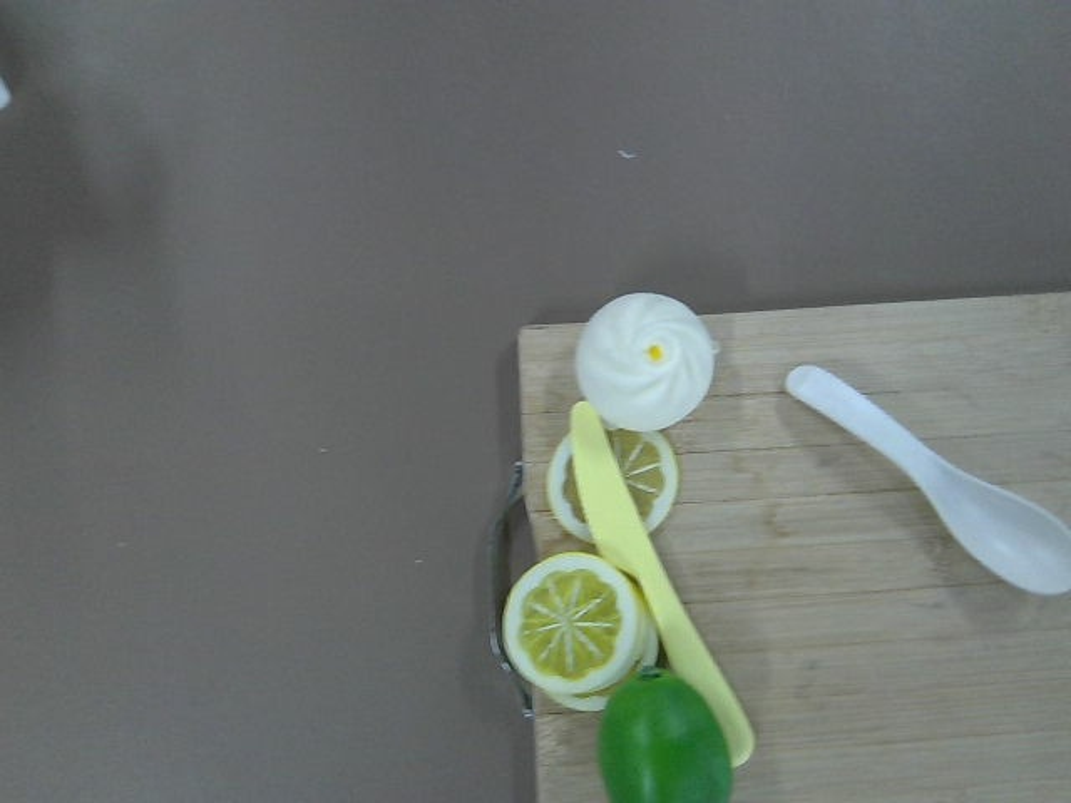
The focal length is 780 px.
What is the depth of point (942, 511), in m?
0.340
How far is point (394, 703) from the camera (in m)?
0.359
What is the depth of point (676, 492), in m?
0.351
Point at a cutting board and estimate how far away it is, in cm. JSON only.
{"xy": [897, 676], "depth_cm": 34.9}
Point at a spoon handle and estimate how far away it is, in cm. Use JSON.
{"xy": [809, 383], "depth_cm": 34.5}
